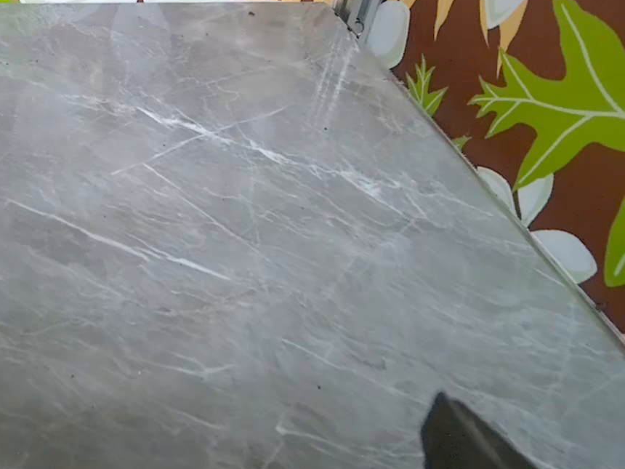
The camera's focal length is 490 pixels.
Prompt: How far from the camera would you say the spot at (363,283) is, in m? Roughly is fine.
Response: 0.27

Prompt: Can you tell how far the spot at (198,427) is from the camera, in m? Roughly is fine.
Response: 0.20

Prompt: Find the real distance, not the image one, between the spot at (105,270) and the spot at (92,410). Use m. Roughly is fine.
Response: 0.06

